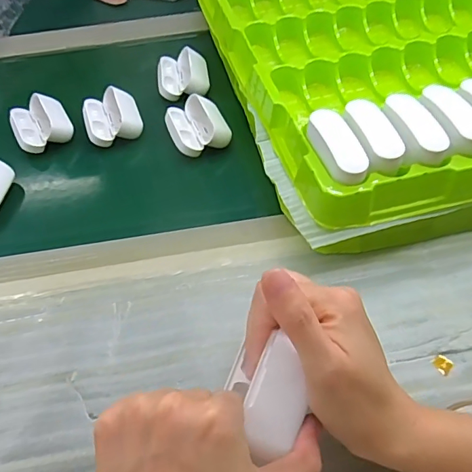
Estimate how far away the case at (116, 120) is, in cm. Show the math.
Edges: (109, 85), (127, 139)
Actual span ≈ 5.6 cm
Span in pixels = √((127 - 109)² + (139 - 85)²) = 57 px
Focal length ≈ 460 px
Distance = focal length · actual span / span in pixels = 460 · 5.6 / 57 = 45.2 cm
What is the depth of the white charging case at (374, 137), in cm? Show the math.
Edges: (358, 99), (395, 174)
Actual span ≈ 6.1 cm
Span in pixels = √((395 - 358)² + (174 - 99)²) = 84 px
Distance = focal length · actual span / span in pixels = 460 · 6.1 / 84 = 33.4 cm
